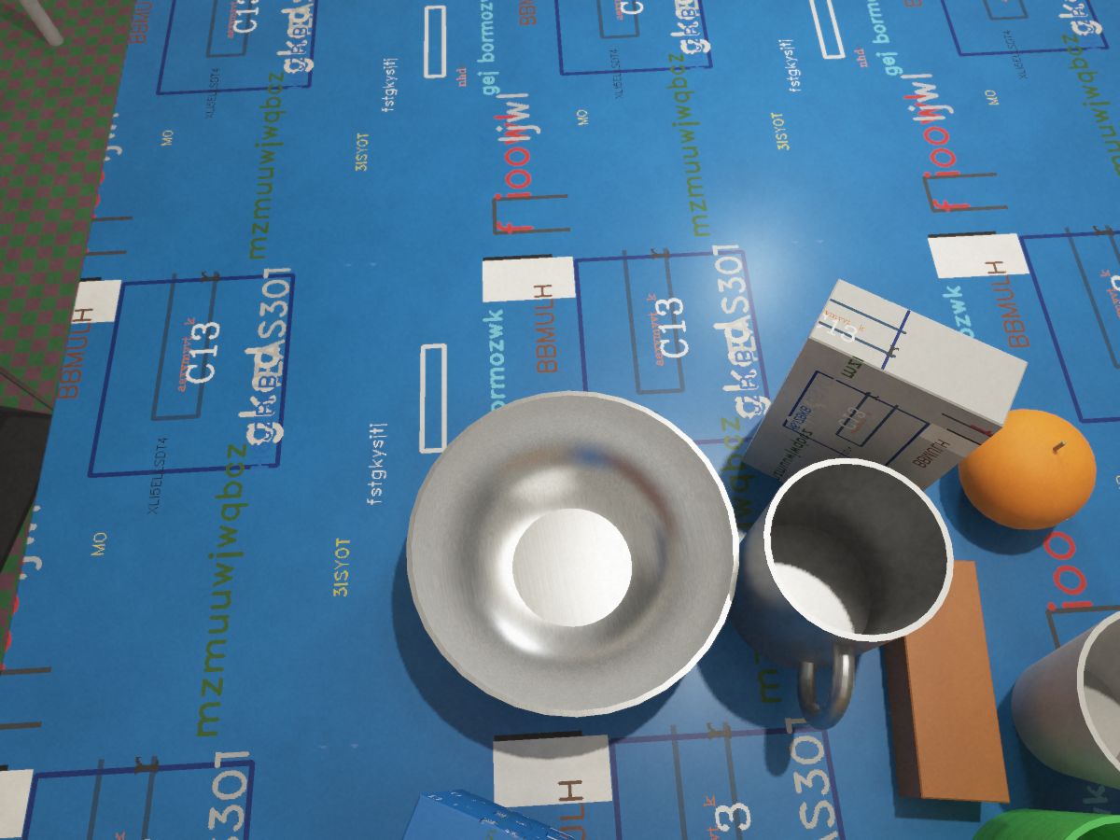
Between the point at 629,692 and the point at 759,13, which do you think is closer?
the point at 629,692

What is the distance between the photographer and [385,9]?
70.6cm

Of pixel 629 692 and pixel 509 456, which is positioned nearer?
pixel 629 692

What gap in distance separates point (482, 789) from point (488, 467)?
7.24 inches

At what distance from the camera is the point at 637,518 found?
0.520 metres

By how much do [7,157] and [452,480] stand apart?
1.525m

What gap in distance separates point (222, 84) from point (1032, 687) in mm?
712

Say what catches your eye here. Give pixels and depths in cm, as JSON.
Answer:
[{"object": "bowl", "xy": [572, 553], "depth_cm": 51.4}, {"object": "box", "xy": [884, 393], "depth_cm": 39.5}]

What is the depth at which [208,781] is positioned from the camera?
469mm

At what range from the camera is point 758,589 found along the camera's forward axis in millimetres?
427

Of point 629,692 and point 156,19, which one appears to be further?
point 156,19

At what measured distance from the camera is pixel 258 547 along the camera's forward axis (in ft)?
1.712

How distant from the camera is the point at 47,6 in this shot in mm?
1704

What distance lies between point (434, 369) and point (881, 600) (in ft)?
1.047

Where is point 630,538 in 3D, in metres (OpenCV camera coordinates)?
(0.044, 0.074, 0.517)

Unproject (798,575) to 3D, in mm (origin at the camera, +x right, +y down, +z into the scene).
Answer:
(146, 95, 508)

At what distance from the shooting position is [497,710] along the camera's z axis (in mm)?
482

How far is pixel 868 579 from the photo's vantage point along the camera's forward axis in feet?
1.653
